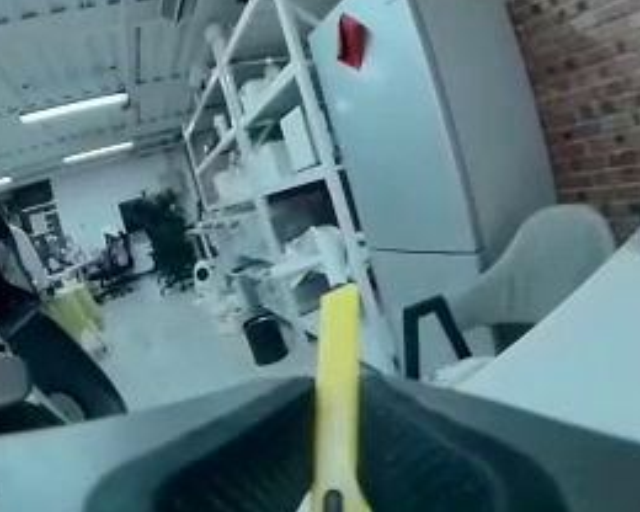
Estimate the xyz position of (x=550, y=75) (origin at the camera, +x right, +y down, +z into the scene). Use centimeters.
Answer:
(83.5, -63.0, 109.8)

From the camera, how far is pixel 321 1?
154.5 cm

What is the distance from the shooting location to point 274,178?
2.007 m

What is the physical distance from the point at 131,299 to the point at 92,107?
7.340ft

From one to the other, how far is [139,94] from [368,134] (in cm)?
365.5

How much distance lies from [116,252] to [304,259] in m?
3.026

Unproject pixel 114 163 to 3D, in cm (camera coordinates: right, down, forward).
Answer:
(-236.9, -99.4, 388.9)

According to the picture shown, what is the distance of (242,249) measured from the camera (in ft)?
9.319

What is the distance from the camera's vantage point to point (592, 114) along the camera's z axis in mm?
1031

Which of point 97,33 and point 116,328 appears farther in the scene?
point 116,328

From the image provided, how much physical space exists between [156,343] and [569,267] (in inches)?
129.42

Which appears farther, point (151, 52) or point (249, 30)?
point (151, 52)

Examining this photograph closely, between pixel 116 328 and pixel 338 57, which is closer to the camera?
pixel 338 57

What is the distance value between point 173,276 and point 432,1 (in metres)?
3.805

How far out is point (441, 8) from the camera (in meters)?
0.887

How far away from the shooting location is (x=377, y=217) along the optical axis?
1.285 meters

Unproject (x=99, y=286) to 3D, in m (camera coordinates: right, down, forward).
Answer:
(-2.539, 0.414, 4.031)

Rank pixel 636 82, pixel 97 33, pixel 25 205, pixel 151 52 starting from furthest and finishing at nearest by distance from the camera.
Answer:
pixel 25 205
pixel 151 52
pixel 97 33
pixel 636 82

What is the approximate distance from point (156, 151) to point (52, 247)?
1659mm

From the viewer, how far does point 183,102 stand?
389.9cm

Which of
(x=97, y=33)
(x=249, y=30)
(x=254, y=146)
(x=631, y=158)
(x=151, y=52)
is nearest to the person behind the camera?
(x=631, y=158)

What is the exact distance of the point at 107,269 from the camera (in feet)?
12.867

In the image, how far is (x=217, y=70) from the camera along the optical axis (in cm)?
222.2
